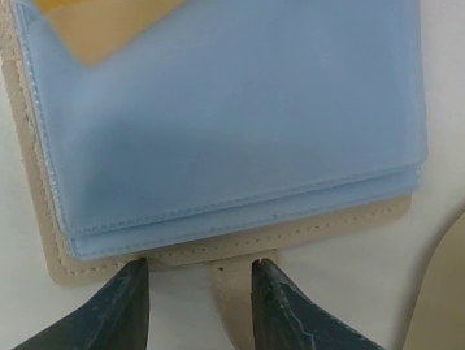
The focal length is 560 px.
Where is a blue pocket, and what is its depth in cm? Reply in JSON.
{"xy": [242, 125], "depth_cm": 13.6}
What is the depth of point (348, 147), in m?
0.145
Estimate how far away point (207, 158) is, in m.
0.136
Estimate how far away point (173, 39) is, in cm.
12.7
